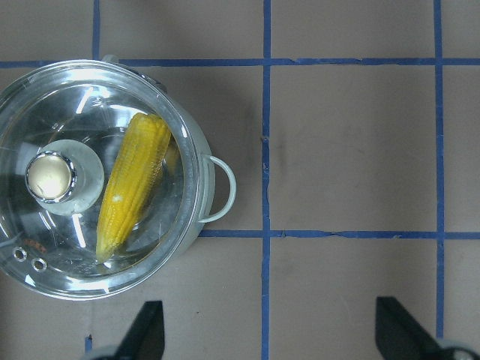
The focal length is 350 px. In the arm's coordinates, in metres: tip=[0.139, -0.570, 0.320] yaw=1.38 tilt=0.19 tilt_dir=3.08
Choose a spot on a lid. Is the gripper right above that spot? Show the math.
Lid: at (67, 247)
Spot straight below the gripper: (257, 240)
Offset right in the picture ≈ -0.226 m
Offset up in the picture ≈ 0.004 m
Picture right, in the arm's axes = (cos(yaw), sin(yaw)) = (cos(1.38), sin(1.38)) = (0.190, 0.982)
Picture up, in the arm's axes = (-sin(yaw), cos(yaw)) = (-0.982, 0.190)
Move = offset right * picture right + offset up * picture up = -0.226 * (0.190, 0.982) + 0.004 * (-0.982, 0.190) = (-0.047, -0.221) m
New position = tip + move = (0.139, -0.570) + (-0.047, -0.221) = (0.092, -0.791) m
Distance to move = sqrt((-0.047)^2 + (-0.221)^2) = 0.226 m
Lined up (within 0.02 m)? 0.226 >= 0.02, so no
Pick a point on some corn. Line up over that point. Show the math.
Corn: at (135, 184)
Spot straight below the gripper: (257, 240)
Offset right in the picture ≈ -0.137 m
Offset up in the picture ≈ 0.074 m
Picture right, in the arm's axes = (cos(yaw), sin(yaw)) = (cos(1.38), sin(1.38)) = (0.190, 0.982)
Picture up, in the arm's axes = (-sin(yaw), cos(yaw)) = (-0.982, 0.190)
Move = offset right * picture right + offset up * picture up = -0.137 * (0.190, 0.982) + 0.074 * (-0.982, 0.190) = (-0.099, -0.120) m
New position = tip + move = (0.139, -0.570) + (-0.099, -0.120) = (0.040, -0.690) m
Distance to move = sqrt((-0.099)^2 + (-0.120)^2) = 0.156 m
Lined up before the move (within 0.02 m)? 0.156 >= 0.02, so no
